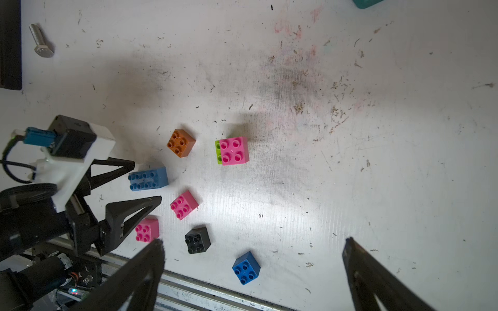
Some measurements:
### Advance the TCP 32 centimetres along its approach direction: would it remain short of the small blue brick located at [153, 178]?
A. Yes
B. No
B

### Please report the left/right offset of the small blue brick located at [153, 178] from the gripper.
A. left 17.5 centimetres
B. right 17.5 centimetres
A

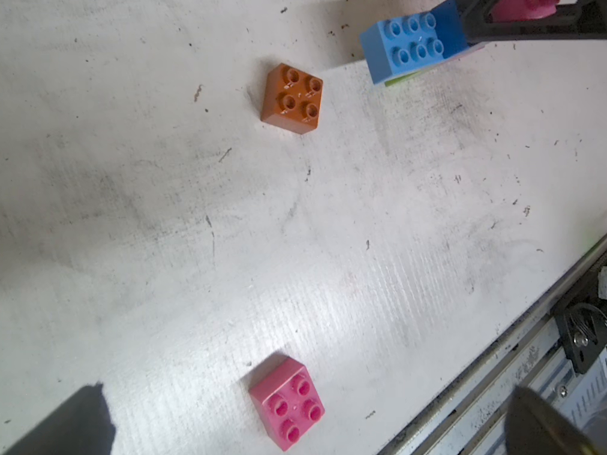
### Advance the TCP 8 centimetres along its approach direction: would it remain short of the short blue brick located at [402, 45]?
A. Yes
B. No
A

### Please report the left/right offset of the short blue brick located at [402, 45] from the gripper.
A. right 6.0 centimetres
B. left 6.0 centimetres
A

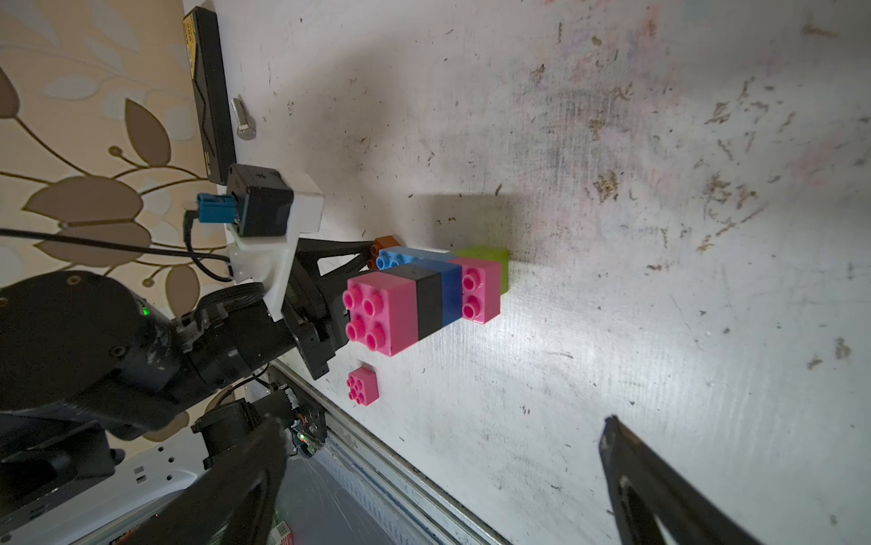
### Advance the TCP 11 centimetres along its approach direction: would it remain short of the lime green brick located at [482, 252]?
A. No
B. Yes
B

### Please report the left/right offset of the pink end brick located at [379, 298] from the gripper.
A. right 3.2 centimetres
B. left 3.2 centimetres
B

